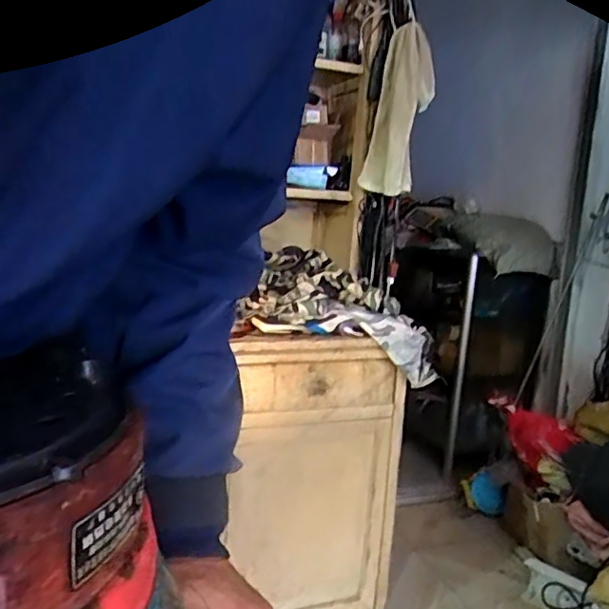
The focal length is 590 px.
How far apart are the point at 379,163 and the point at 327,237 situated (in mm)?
369

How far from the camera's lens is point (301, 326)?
1.333 meters

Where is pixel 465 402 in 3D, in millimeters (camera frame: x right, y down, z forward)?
(657, 401, 2404)

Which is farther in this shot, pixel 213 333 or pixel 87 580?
pixel 213 333

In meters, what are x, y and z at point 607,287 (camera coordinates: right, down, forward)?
(1.020, -0.056, 1.987)

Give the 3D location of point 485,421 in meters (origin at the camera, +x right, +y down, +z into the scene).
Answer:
(0.715, 0.460, 2.328)

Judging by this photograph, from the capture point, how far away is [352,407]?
1.369m

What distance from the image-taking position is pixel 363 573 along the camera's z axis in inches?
57.64

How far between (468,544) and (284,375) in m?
0.955

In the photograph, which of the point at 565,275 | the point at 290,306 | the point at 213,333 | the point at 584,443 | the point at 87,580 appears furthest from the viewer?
the point at 565,275

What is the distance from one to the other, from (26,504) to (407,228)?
259.2cm

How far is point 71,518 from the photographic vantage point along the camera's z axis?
0.196 m

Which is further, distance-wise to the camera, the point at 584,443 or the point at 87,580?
the point at 584,443

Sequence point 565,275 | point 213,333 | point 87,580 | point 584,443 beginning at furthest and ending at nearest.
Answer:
1. point 565,275
2. point 584,443
3. point 213,333
4. point 87,580

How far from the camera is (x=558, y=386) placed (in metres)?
2.302

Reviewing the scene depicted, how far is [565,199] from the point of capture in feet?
7.361

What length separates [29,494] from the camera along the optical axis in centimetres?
18.6

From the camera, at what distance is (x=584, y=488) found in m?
1.609

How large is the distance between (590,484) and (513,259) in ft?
2.933

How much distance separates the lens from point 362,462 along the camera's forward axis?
1.414 meters

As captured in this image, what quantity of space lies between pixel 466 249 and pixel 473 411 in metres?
0.645

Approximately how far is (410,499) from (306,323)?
1.002 m

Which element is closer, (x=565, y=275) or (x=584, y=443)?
(x=584, y=443)
